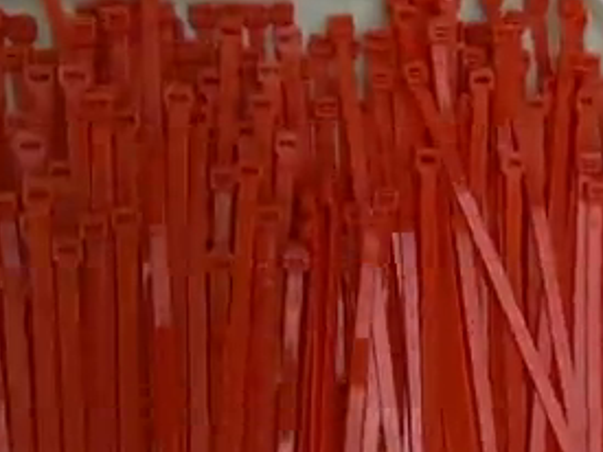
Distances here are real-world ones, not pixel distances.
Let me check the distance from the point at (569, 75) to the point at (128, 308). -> 182 millimeters
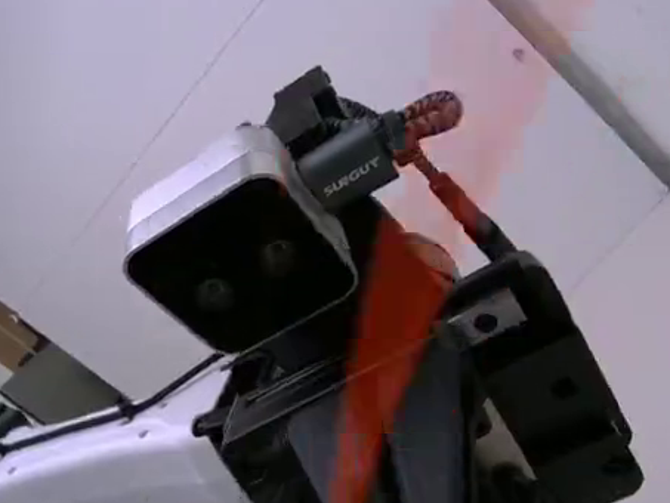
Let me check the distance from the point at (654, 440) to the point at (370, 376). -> 557 millimeters
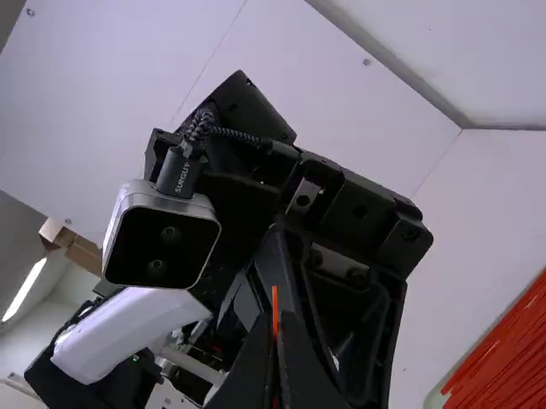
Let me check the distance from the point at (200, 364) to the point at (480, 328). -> 1017 millimeters
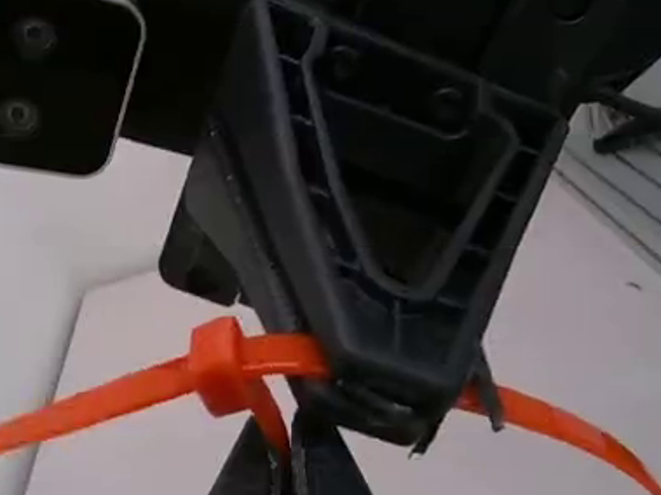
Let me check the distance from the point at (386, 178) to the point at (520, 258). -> 695 millimeters
